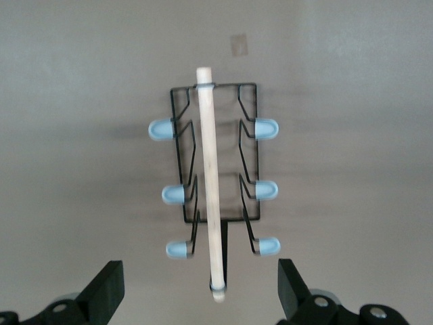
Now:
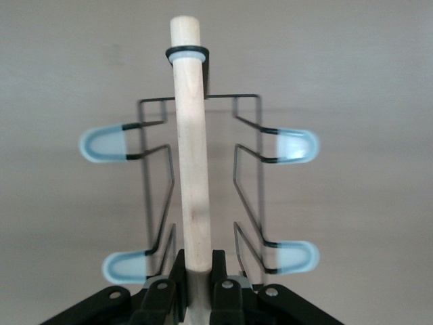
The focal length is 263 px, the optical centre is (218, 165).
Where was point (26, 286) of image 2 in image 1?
[139, 275]
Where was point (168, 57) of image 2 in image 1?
moved
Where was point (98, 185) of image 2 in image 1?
hidden
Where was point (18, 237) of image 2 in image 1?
[133, 230]
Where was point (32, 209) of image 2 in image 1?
[148, 203]
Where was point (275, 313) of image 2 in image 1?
on the gripper
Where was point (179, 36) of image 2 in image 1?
moved
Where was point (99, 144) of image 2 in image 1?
moved
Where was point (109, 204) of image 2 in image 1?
[225, 196]
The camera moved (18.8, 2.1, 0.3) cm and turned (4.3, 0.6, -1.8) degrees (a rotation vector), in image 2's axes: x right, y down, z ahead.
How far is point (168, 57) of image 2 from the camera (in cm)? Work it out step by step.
In image 1: it moved, so can't triangulate
Depth by eye ≈ 12.2 cm
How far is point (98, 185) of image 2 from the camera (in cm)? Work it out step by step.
In image 1: hidden, so can't triangulate
Depth by eye ≈ 43.0 cm
